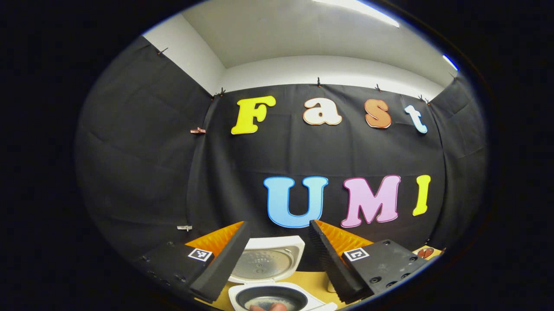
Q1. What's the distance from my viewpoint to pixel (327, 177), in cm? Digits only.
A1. 65.9

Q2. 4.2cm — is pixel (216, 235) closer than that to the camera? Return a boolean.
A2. False

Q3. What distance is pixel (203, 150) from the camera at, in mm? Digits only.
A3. 843

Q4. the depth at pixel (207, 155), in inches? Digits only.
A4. 32.9

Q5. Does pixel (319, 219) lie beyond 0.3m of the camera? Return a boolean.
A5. True

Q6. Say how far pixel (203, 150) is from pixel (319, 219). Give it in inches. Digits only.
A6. 33.5

